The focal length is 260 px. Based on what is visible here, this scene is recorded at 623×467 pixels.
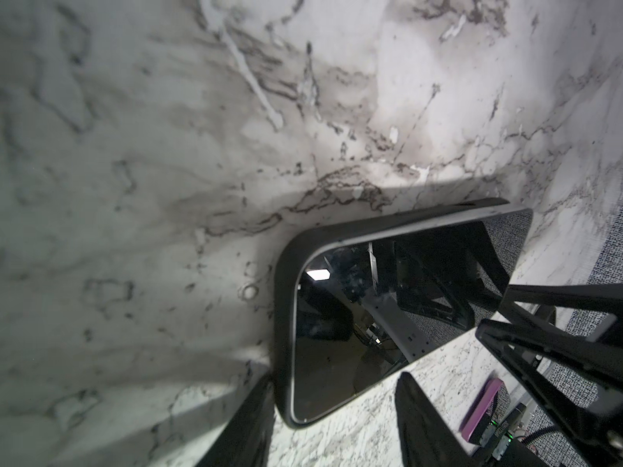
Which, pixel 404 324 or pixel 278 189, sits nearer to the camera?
pixel 278 189

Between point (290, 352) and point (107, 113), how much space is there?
7.2cm

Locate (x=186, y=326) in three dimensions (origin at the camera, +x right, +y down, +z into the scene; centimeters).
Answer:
(-3.4, 2.4, 7.4)

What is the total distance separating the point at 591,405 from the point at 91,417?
208 mm

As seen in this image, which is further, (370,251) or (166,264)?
(370,251)

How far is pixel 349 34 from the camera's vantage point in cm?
7.4

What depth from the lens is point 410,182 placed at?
10.5 cm

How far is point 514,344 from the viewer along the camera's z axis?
0.430 feet

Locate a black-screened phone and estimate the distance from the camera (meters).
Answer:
[373, 308], 0.098 meters

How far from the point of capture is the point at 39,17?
0.047 metres

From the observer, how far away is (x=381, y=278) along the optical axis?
0.312ft

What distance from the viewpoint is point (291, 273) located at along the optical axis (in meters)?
0.077

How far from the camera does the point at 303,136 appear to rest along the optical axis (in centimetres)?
7.6

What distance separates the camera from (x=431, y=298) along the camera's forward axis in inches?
4.57

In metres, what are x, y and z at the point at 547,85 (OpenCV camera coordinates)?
(0.137, -0.081, 0.143)

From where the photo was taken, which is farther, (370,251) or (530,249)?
(530,249)

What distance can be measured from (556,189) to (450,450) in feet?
0.793

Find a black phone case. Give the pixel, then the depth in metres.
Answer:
[284,291], 0.080 metres

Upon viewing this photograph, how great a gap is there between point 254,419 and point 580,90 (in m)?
0.269
